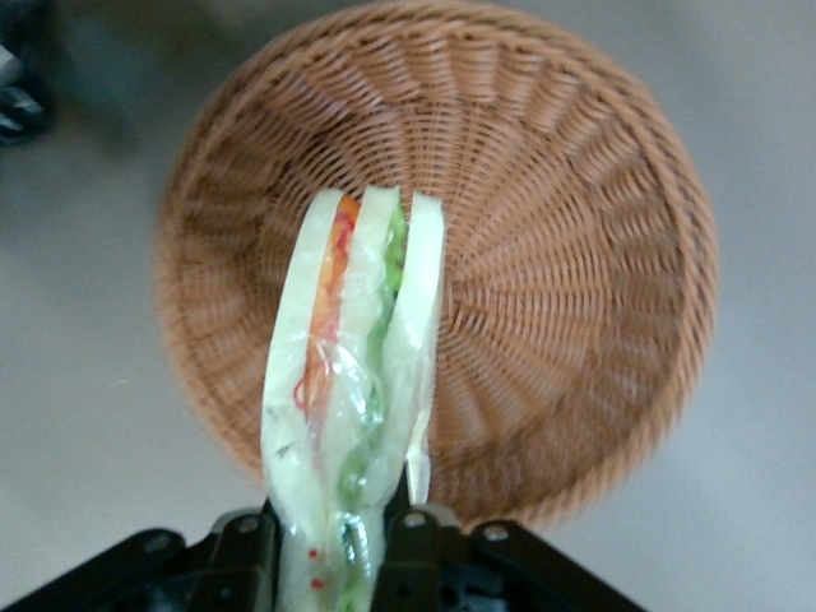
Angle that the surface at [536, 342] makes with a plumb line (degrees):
88
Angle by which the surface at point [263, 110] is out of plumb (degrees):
36
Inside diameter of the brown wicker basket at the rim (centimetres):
26.8
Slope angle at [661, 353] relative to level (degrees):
62
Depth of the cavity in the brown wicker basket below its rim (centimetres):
4.4
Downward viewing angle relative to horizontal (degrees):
72
